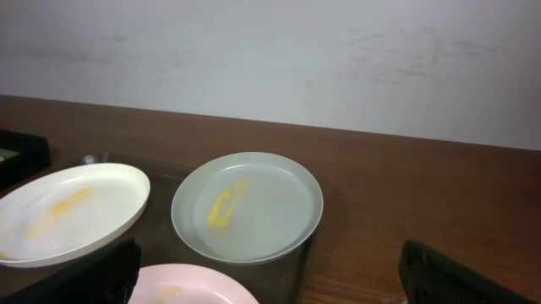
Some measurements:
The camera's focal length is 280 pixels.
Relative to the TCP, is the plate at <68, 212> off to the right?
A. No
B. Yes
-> A. No
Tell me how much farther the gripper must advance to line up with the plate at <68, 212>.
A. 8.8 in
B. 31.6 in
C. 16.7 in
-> A. 8.8 in
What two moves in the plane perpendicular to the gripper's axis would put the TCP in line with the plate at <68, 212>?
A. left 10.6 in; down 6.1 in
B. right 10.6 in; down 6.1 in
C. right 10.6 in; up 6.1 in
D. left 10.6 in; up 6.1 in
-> A. left 10.6 in; down 6.1 in
